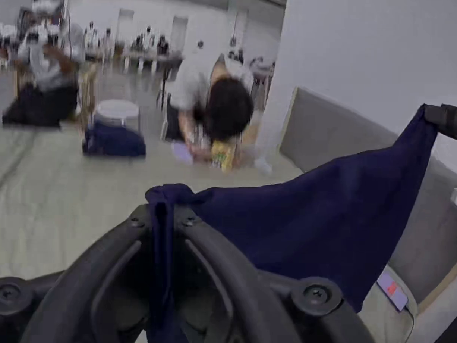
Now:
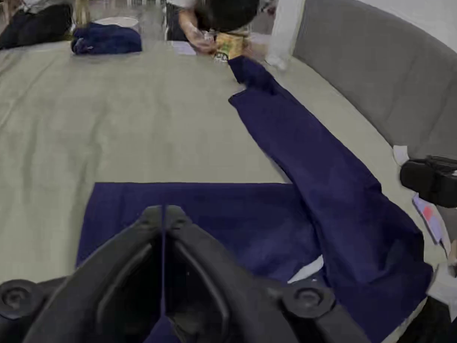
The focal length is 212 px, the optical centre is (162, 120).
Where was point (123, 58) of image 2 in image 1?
[129, 163]
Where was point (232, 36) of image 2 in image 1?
[226, 146]
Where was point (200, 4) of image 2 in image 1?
[199, 107]
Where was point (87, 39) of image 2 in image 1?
[96, 140]
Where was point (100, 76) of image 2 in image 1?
[112, 186]
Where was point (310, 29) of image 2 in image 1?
[296, 128]
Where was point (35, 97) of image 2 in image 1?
[55, 203]
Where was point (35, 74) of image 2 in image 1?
[50, 172]
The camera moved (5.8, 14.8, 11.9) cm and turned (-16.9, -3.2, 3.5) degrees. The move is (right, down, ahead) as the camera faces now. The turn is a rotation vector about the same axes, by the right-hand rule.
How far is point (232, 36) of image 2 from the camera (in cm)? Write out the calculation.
In image 1: (226, 146)
Lens distortion: too large to triangulate
Depth: about 72.8 cm
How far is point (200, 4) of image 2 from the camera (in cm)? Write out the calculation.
In image 1: (199, 107)
Lens distortion: too large to triangulate
Depth: about 85.6 cm
